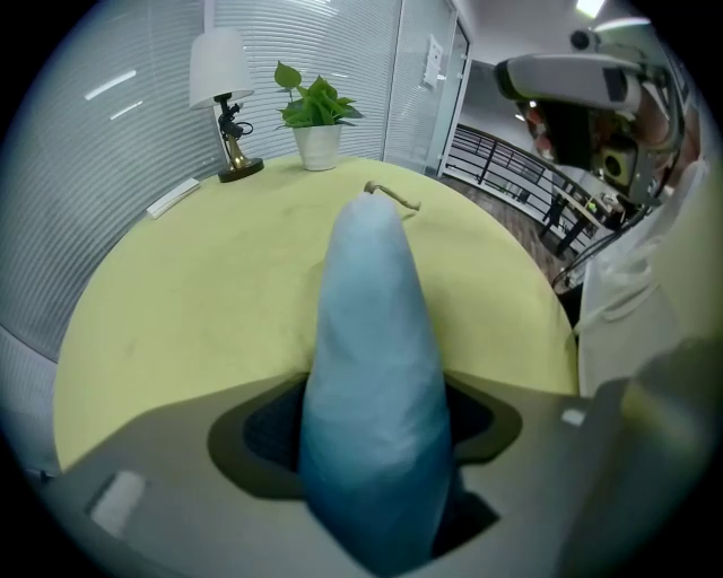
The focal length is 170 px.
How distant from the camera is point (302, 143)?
0.919 feet

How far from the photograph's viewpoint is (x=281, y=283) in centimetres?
14.6

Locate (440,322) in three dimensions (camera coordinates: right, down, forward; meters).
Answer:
(0.063, 0.028, 0.135)

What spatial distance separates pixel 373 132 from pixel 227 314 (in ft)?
4.46

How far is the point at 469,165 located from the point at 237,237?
376.0cm

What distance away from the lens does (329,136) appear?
0.28 m

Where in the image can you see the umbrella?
[367, 304]

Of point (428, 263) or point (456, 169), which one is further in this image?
point (456, 169)

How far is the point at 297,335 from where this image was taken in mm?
120

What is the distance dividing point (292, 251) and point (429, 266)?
14.8 centimetres

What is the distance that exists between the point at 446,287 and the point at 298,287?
14.0 centimetres

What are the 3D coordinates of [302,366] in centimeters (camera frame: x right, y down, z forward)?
(-4.3, 5.4, 10.7)

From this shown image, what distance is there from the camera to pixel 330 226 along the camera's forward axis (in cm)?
20.4

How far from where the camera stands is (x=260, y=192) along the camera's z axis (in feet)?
0.88

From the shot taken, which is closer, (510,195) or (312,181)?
(312,181)

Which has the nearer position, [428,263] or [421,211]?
[428,263]

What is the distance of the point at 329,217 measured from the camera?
216 mm

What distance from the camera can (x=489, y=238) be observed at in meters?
0.22
